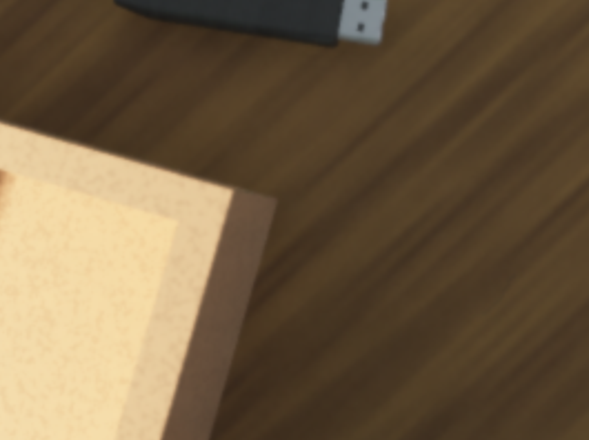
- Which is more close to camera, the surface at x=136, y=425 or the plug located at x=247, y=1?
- That's the surface at x=136, y=425.
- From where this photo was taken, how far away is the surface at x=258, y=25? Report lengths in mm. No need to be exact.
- 184 mm, roughly.
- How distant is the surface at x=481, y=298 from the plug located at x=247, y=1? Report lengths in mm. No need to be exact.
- ~61 mm
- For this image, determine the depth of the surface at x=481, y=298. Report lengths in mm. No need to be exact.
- I'd estimate 184 mm.
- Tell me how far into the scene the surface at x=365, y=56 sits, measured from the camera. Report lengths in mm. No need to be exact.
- Approximately 187 mm.
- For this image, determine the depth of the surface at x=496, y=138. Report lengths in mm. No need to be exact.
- 183 mm from the camera.
